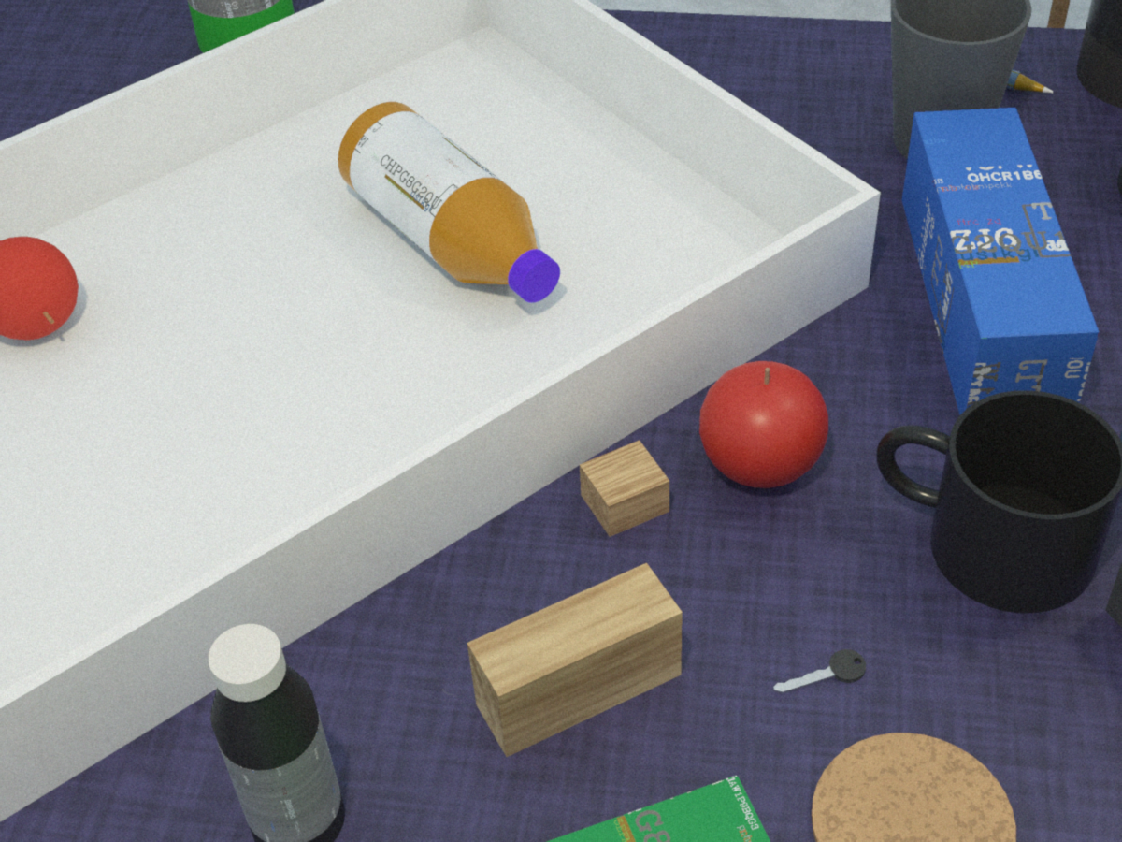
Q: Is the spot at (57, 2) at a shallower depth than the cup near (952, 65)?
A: No
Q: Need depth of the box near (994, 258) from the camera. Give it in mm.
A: 908 mm
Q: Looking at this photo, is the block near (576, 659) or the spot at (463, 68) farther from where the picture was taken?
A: The spot at (463, 68)
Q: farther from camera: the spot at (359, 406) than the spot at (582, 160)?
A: No
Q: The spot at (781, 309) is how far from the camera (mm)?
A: 952 mm
